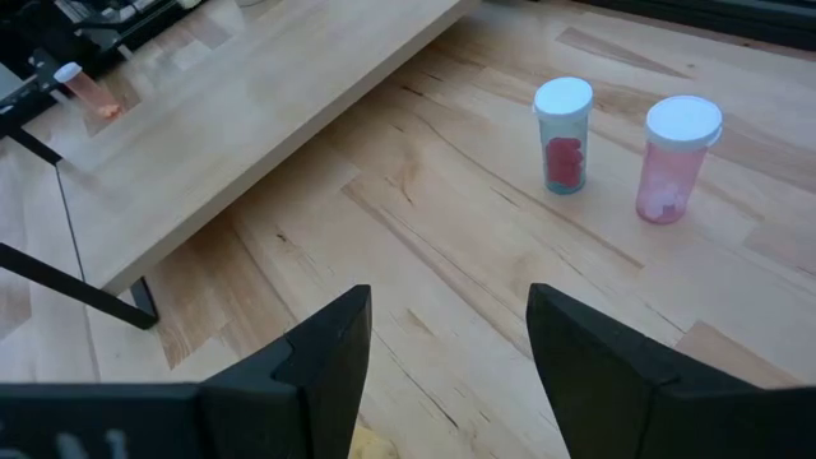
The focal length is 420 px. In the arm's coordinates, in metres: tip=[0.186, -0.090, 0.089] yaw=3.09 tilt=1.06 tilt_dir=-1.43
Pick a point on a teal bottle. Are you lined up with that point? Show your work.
Teal bottle: at (565, 134)
Where the gripper would land if lowered vertically: (513, 407)
Error right in the image ≈ 0.049 m
Error up in the image ≈ 0.109 m
Image right, in the arm's axes = (cos(yaw), sin(yaw)) = (cos(3.09), sin(3.09)) = (-0.999, 0.052)
Image up, in the arm's axes = (-sin(yaw), cos(yaw)) = (-0.052, -0.999)
Move = error right · image right + error up · image up = 0.049 · (-0.999, 0.052) + 0.109 · (-0.052, -0.999) = (-0.055, -0.106) m
New position = tip + move = (0.186, -0.090) + (-0.055, -0.106) = (0.131, -0.196) m
Length of the move = √((-0.055)² + (-0.106)²) = 0.119 m
Lined up (within 0.02 m)? 0.119 ≥ 0.02, so no
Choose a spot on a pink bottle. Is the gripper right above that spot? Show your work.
Pink bottle: at (677, 156)
Where the gripper would land if lowered vertically: (513, 407)
Error right in the image ≈ 0.088 m
Error up in the image ≈ 0.079 m
Image right, in the arm's axes = (cos(yaw), sin(yaw)) = (cos(3.09), sin(3.09)) = (-0.999, 0.052)
Image up, in the arm's axes = (-sin(yaw), cos(yaw)) = (-0.052, -0.999)
Move = error right · image right + error up · image up = 0.088 · (-0.999, 0.052) + 0.079 · (-0.052, -0.999) = (-0.092, -0.074) m
New position = tip + move = (0.186, -0.090) + (-0.092, -0.074) = (0.094, -0.164) m
Length of the move = √((-0.092)² + (-0.074)²) = 0.118 m
Lined up (within 0.02 m)? 0.118 ≥ 0.02, so no
